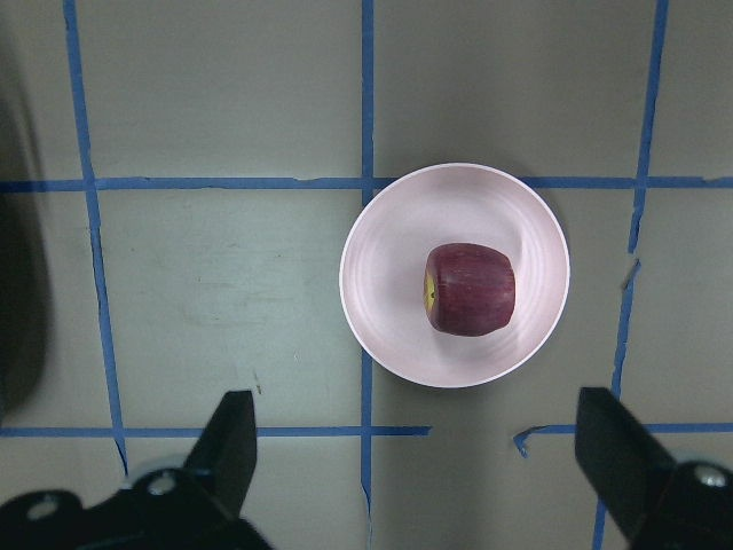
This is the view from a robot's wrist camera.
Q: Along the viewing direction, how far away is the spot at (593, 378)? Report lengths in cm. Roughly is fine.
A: 51 cm from the camera.
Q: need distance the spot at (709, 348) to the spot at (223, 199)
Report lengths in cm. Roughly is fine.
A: Around 47 cm.
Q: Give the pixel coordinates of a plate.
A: (391, 320)
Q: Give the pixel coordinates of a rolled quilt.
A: I don't see any rolled quilt in this image.
